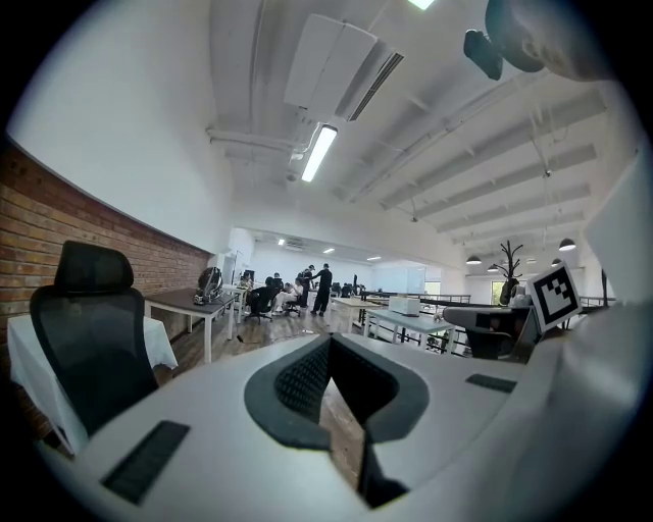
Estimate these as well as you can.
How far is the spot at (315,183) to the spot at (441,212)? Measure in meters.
3.694 meters
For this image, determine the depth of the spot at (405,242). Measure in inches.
172.4 inches
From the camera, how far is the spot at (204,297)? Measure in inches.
52.5 inches
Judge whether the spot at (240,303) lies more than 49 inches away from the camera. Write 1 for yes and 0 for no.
1
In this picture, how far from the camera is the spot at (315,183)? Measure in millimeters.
3218 millimeters
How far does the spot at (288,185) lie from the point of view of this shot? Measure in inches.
127.1 inches
